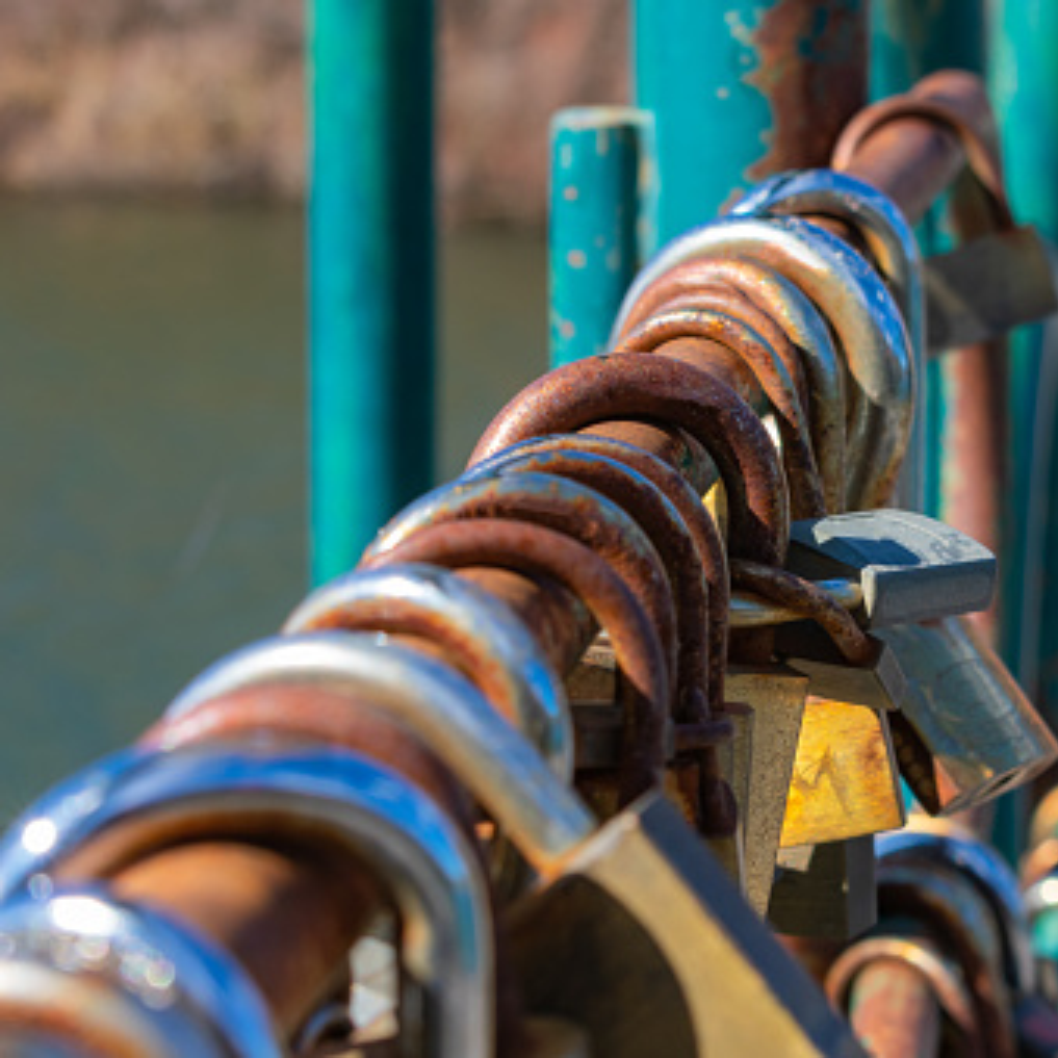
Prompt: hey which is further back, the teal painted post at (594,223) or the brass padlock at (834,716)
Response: The teal painted post.

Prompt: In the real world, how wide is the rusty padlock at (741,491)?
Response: Approximately 4.5 centimeters.

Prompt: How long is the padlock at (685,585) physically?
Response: Approximately 6.2 centimeters.

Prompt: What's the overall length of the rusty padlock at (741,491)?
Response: Approximately 8.4 centimeters.

